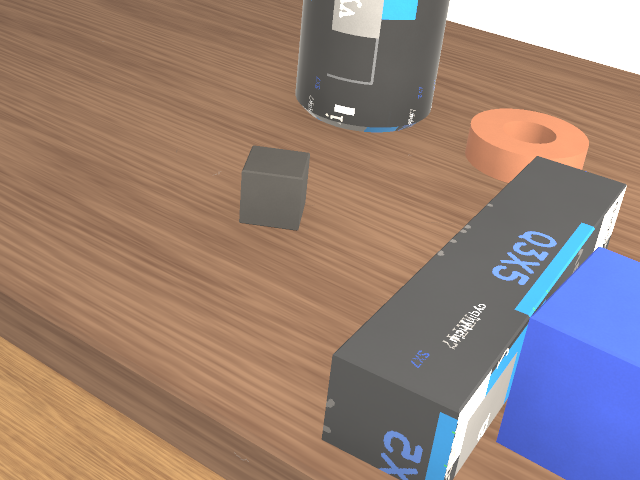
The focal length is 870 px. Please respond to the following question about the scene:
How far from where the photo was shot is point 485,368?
11.27 inches

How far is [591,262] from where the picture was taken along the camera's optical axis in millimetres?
317

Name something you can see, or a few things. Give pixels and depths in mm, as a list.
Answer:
- block (274,187): 417 mm

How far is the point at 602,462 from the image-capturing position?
0.289 m

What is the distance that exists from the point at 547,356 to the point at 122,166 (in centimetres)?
27.0

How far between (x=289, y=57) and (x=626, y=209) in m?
0.277

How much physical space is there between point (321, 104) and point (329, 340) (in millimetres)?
217

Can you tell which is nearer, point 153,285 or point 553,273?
point 553,273

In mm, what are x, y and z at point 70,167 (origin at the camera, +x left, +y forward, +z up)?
(133, 463, 39)

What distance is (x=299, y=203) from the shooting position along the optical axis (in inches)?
16.54

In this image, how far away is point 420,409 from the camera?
0.275m

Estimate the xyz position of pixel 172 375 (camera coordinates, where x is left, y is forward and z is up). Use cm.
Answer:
(5.6, 32.9, -5.2)

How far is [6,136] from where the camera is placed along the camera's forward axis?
487 mm

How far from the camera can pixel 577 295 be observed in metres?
0.297

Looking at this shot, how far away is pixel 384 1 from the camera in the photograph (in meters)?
0.490

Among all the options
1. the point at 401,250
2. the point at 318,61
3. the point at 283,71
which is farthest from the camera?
the point at 283,71

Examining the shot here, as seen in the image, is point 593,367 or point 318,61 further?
point 318,61

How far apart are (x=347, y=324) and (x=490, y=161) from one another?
0.579ft
